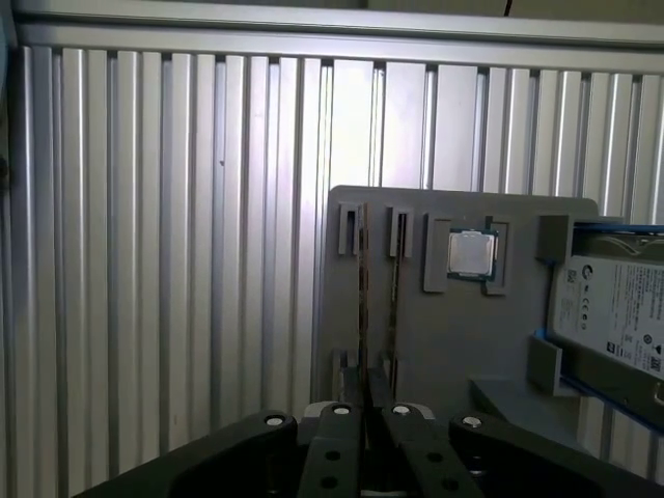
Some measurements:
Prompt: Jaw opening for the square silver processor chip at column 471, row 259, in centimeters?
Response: 3.2 centimeters

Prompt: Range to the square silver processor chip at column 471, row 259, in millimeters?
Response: 299 millimeters

